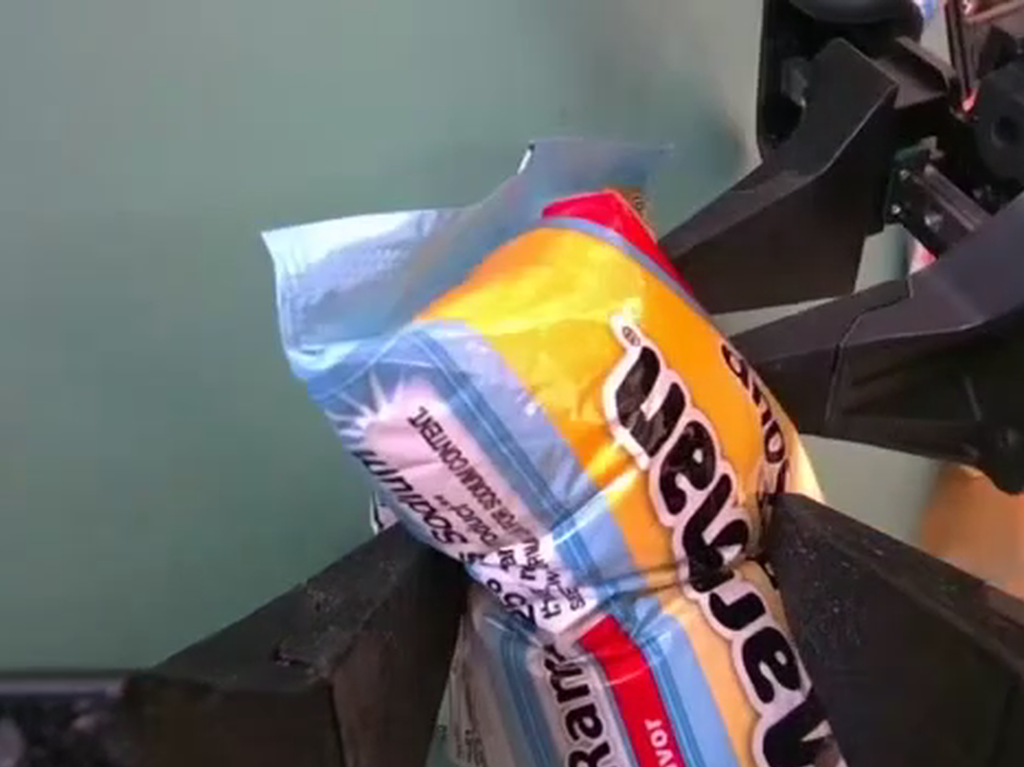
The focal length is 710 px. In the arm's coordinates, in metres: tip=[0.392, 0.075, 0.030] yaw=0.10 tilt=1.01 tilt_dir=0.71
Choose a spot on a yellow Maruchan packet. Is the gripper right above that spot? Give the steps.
Yellow Maruchan packet: pixel (569, 434)
Spot straight below the gripper: (624, 525)
Gap right in the picture ≈ -0.027 m
Gap up in the picture ≈ 0.011 m
Picture right, in the arm's axes = (cos(yaw), sin(yaw)) = (cos(0.10), sin(0.10)) = (0.995, 0.100)
Picture up, in the arm's axes = (-sin(yaw), cos(yaw)) = (-0.100, 0.995)
Move = gap right × picture right + gap up × picture up = -0.027 × (0.995, 0.100) + 0.011 × (-0.100, 0.995) = (-0.028, 0.008) m
Target = tip + move = (0.392, 0.075) + (-0.028, 0.008) = (0.364, 0.083) m
Distance to move = √((-0.028)² + 0.008²) = 0.029 m
Lined up (within 0.02 m)? 0.029 ≥ 0.02, so no
